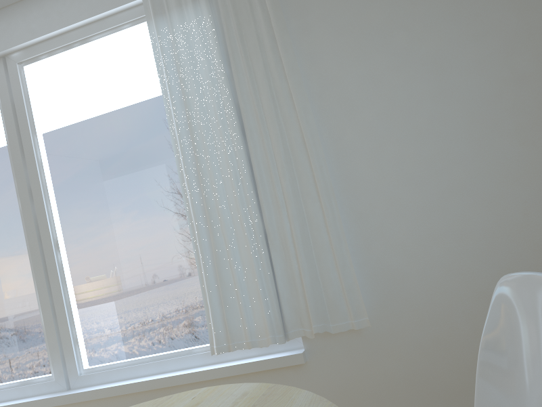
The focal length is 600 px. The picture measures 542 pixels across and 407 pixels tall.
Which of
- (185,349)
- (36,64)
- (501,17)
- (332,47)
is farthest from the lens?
(36,64)

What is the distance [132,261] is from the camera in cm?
320

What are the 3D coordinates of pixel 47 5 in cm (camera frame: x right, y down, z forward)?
(-123, -109, 323)

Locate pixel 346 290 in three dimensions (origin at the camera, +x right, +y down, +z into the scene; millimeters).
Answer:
(336, 388, 2710)

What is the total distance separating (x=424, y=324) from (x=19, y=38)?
8.58 ft

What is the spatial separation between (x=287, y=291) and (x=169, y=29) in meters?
1.41

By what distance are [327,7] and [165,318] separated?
177cm

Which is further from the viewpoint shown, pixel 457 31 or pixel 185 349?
pixel 185 349

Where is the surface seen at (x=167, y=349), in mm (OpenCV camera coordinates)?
(-542, 760, 3147)

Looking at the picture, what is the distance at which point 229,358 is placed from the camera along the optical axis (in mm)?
3020

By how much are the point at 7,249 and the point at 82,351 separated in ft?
2.43

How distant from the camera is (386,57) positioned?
2746mm

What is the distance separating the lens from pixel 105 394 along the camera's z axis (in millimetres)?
3087

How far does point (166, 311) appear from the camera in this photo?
10.3 ft

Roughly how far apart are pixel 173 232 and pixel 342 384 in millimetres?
1130

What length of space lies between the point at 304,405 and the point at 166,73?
2.08 meters

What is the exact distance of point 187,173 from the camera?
293 centimetres

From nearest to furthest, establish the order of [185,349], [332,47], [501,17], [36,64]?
[501,17], [332,47], [185,349], [36,64]

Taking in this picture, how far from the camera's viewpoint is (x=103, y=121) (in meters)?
3.25

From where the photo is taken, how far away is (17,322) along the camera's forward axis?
3.40m

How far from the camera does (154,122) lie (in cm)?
317

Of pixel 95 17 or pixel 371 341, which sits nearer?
pixel 371 341

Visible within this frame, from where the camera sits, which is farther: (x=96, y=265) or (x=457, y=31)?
(x=96, y=265)
